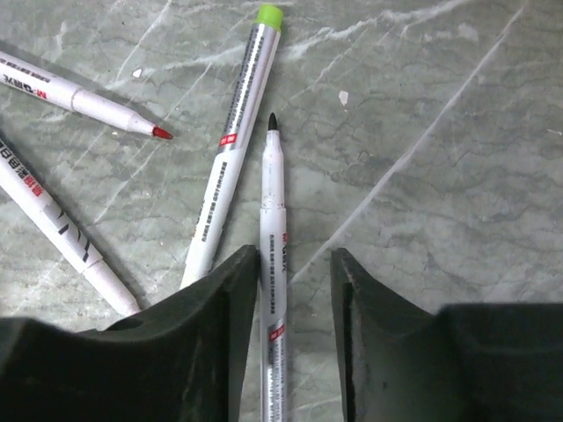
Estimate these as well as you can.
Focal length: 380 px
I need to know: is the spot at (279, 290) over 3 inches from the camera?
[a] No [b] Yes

b

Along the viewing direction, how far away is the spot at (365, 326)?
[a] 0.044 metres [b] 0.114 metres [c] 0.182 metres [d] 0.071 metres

d

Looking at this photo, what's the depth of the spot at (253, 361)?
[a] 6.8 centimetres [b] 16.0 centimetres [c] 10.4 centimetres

b

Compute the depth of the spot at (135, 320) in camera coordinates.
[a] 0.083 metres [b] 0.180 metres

a

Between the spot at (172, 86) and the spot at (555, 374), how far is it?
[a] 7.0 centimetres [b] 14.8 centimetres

b

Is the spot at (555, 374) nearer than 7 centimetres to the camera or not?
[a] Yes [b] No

a

